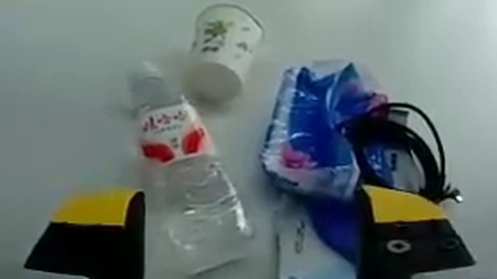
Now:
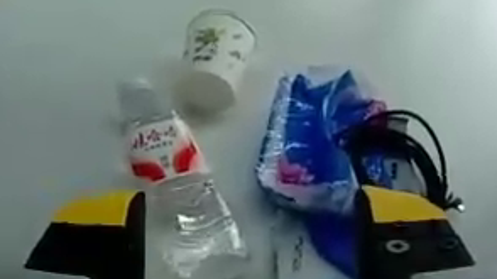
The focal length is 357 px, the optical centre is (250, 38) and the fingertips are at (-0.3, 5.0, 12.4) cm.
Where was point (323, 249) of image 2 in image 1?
[325, 233]
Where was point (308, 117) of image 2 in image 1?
[312, 107]
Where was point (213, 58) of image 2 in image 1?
[221, 49]
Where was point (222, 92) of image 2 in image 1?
[229, 81]
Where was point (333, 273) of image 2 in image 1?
[335, 257]
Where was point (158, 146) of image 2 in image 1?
[168, 129]
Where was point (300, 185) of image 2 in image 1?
[303, 169]
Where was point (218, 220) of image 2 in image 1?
[225, 199]
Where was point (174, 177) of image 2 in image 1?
[183, 158]
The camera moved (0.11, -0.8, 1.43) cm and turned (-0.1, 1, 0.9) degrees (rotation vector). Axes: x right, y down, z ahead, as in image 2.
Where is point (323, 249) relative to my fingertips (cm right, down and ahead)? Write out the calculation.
In image 1: (325, 233)
Lens distortion: too large to triangulate
Estimated depth ≈ 22.2 cm
Right of the camera ≈ 5.3 cm
Down from the camera ≈ 15.2 cm
From the fingertips = (right, down, depth) - fingertips = (5.3, 15.2, 22.2) - (-0.3, 5.0, 12.4) = (5.6, 10.2, 9.8) cm
Would closing now pinch that exact spot? no
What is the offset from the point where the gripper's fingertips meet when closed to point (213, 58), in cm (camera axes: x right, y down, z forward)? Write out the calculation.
In image 1: (221, 49)
Lens distortion: small
With the camera's turn undone = (221, 49) rotated by (0.1, -1, -0.9) degrees = (215, 49)
Parallax in y = 49 - 58 = -9 px, too small to triangulate
Estimated depth ≈ 31.0 cm
Right of the camera = (x - centre x) · depth / focal length = (213 - 250) · 31.0 / 357 = -3.2 cm
Down from the camera = (y - centre y) · depth / focal length = (58 - 38) · 31.0 / 357 = 1.7 cm
From the fingertips = (right, down, depth) - fingertips = (-3.2, 1.7, 31.0) - (-0.3, 5.0, 12.4) = (-2.9, -3.3, 18.6) cm
Would closing now pinch that exact spot? no
